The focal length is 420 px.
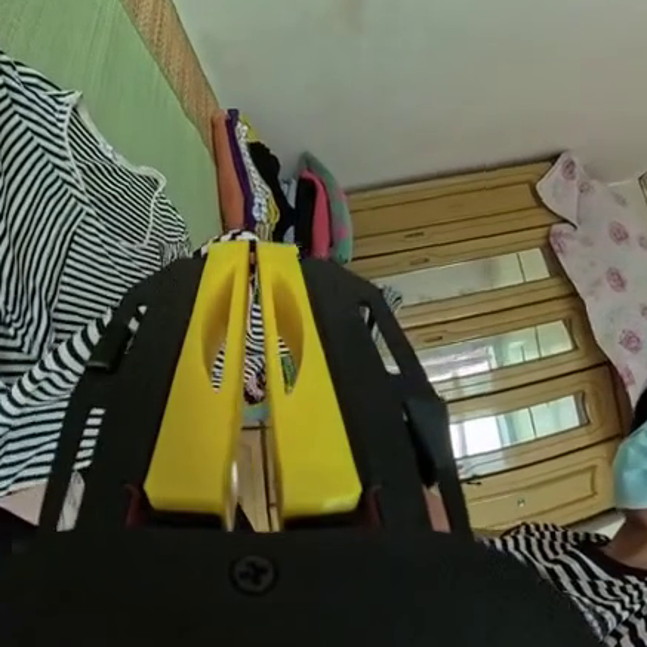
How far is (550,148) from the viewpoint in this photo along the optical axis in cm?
226.2

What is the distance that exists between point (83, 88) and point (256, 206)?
79.0 centimetres

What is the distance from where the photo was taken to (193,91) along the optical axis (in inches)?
43.09

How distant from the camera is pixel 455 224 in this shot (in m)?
2.329

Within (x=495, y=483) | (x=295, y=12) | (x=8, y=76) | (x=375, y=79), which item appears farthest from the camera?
(x=495, y=483)

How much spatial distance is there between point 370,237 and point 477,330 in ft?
2.610

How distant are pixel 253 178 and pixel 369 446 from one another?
4.353ft

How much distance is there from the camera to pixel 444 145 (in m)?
2.073

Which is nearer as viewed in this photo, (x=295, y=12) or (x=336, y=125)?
(x=295, y=12)

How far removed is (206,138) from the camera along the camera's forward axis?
3.960ft

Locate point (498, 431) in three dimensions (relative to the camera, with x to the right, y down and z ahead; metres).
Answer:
(0.969, 0.608, 2.209)

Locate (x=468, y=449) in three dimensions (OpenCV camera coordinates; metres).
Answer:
(0.802, 0.696, 2.212)

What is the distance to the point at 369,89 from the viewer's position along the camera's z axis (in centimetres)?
152.4

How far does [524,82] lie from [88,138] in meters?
1.848

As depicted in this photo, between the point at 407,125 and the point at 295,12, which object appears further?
the point at 407,125

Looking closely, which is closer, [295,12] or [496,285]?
[295,12]

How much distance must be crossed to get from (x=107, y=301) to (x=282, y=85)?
4.100ft

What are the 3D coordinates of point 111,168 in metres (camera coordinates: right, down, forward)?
(-0.333, -0.242, 0.570)

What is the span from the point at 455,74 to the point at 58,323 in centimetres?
171.2

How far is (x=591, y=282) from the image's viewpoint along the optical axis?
216.9 centimetres

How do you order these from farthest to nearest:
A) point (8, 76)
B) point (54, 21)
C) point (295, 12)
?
point (295, 12) > point (54, 21) > point (8, 76)

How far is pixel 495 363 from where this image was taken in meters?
2.253

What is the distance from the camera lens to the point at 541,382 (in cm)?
221.9
